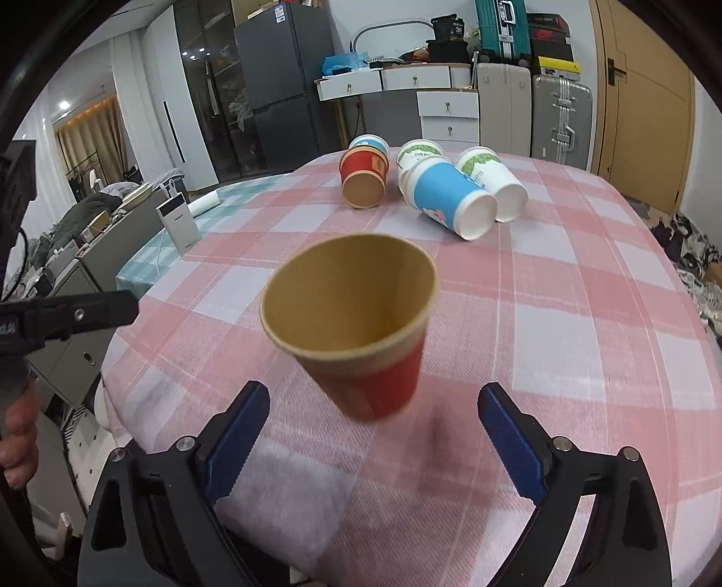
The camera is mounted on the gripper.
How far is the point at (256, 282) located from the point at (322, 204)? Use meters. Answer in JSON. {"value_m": 0.176}
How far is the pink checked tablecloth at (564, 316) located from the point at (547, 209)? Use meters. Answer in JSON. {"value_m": 0.202}
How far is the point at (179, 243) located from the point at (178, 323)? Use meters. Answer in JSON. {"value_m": 0.400}
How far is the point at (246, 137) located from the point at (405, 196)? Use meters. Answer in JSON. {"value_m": 2.382}
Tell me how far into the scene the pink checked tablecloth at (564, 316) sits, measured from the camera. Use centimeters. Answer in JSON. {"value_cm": 18.2}
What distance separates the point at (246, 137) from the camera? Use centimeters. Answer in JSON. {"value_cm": 186.8}
